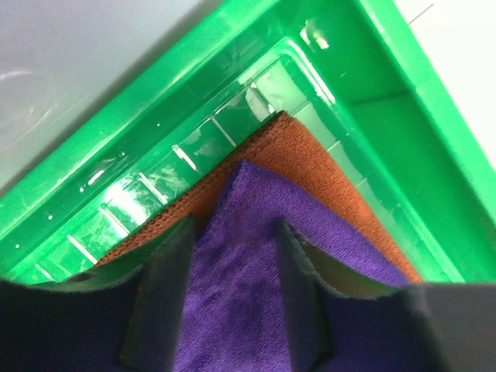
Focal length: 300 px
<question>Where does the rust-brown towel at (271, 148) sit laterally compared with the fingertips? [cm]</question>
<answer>Right by 1.8 cm.</answer>
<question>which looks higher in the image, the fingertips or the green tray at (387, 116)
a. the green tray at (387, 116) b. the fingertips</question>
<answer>a</answer>
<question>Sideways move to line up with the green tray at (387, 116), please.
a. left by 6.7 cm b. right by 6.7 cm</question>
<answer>b</answer>
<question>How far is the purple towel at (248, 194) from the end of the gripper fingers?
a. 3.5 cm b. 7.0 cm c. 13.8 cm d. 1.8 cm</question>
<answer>d</answer>
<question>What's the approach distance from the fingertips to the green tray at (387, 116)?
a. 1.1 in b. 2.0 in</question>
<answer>a</answer>
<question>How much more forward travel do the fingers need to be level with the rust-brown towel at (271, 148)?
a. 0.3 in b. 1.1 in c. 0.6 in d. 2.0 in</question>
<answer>b</answer>
